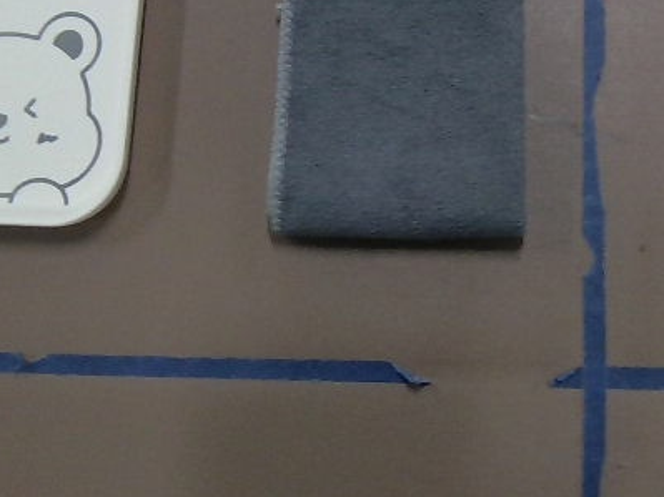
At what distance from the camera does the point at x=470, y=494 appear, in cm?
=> 34.0 cm
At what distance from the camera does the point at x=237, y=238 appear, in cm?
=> 37.1 cm
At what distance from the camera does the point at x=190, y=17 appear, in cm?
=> 38.7 cm
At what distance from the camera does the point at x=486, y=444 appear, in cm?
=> 34.1 cm
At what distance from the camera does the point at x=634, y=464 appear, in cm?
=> 32.9 cm
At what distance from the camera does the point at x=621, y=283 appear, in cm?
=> 33.7 cm
